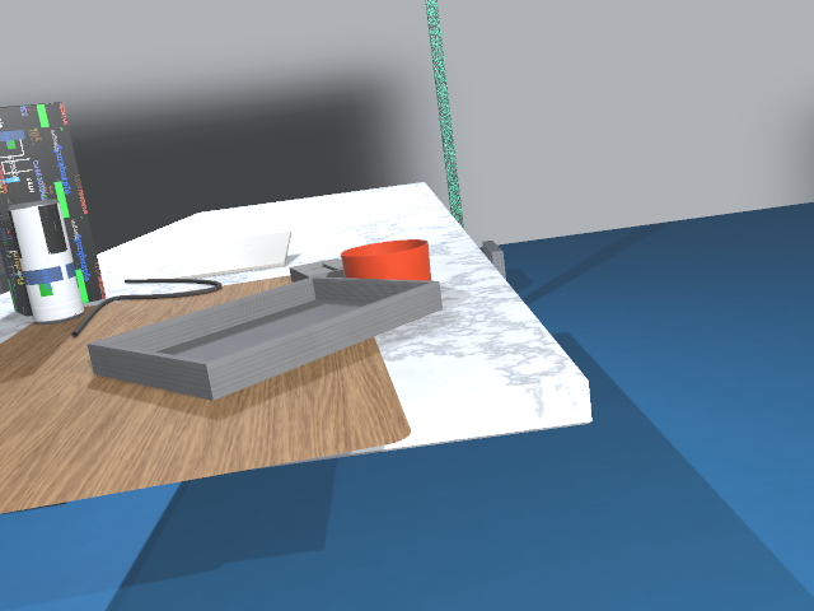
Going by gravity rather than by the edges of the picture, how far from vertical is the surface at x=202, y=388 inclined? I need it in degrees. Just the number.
0

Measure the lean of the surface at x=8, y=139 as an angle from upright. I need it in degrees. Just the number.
0

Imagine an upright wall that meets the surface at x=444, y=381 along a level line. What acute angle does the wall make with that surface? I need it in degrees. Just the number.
90

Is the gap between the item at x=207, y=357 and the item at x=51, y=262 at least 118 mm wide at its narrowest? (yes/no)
Yes

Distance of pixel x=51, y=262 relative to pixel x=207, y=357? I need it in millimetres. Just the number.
341

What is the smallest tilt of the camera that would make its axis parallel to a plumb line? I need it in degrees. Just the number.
78

